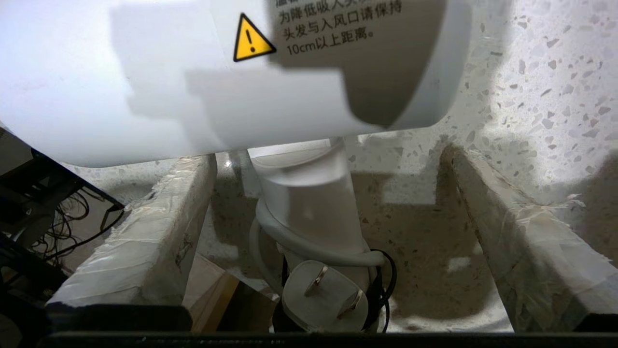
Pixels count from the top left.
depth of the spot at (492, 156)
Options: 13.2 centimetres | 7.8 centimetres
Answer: 13.2 centimetres
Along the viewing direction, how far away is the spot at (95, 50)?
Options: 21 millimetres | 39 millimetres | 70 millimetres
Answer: 70 millimetres
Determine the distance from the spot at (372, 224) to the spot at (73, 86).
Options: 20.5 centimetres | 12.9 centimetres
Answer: 12.9 centimetres
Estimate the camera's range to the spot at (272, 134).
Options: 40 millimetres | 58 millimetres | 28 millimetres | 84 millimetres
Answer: 84 millimetres
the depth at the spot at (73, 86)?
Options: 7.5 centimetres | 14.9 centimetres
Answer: 7.5 centimetres
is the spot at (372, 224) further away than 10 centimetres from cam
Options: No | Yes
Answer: Yes
